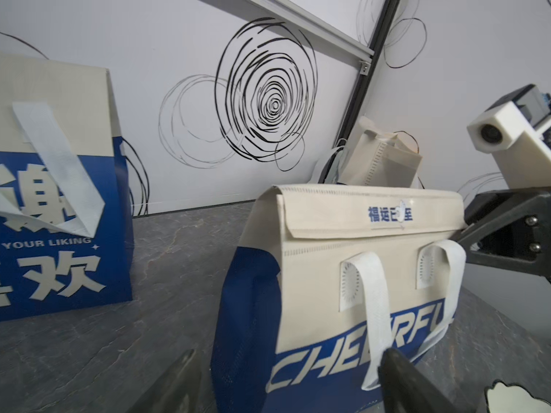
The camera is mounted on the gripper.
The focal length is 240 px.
Query: From the fingertips, how far forward (along the gripper axis) is the bag at (38,241)? (Unit: centimetres) No need to be exact. Return JSON.
Result: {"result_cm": 15}
Query: Can you tell me the distance from the gripper's fingers to the white handle at (82,196)? (Unit: centimetres) No need to be exact. Return JSON.
Result: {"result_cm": 26}
Query: Operator question: is the bag at (38,241) on the right of the gripper? Return JSON.
Result: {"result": false}
